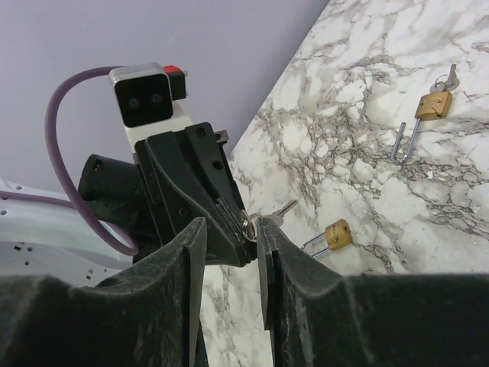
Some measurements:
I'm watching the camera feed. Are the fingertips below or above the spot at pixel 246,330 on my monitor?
above
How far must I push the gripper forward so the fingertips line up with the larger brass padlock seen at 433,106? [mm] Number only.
176
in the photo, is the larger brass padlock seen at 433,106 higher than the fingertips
yes
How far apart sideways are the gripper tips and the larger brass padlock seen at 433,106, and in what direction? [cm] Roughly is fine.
right: 20
